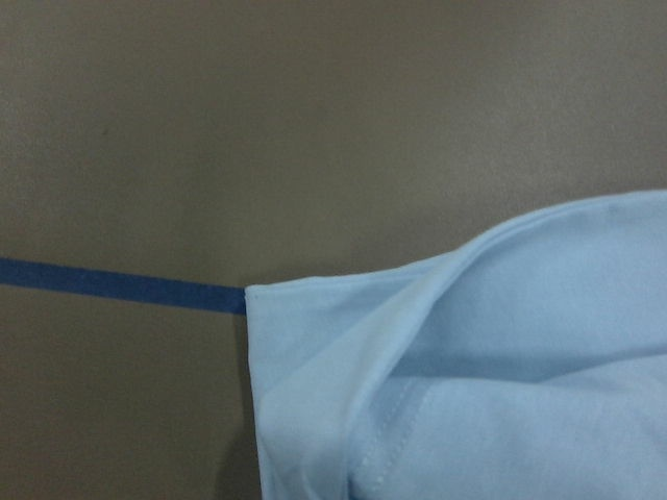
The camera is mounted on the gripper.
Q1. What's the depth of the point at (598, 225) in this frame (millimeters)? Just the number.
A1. 194

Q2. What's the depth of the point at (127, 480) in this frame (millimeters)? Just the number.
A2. 162

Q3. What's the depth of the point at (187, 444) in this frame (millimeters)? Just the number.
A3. 168

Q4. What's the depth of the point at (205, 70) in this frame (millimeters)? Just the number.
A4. 220

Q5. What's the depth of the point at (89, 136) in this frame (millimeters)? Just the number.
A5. 207

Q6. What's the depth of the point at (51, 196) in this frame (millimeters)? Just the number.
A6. 197

